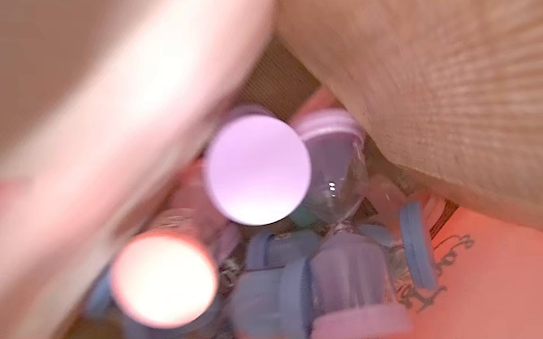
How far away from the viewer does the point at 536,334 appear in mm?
155

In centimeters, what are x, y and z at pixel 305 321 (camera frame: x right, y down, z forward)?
(1.6, 6.6, 17.3)

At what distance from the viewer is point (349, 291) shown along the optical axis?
0.576 ft

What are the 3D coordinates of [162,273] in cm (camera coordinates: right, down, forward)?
(-4.6, 4.1, 16.1)

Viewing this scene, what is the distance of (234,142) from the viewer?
162 mm

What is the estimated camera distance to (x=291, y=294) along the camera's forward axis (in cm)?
17.8

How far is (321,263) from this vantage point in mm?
188

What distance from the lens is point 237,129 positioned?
0.530 feet

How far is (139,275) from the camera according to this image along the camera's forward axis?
0.528 ft

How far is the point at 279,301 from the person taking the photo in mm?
179

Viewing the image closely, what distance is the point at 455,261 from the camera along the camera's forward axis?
219 mm
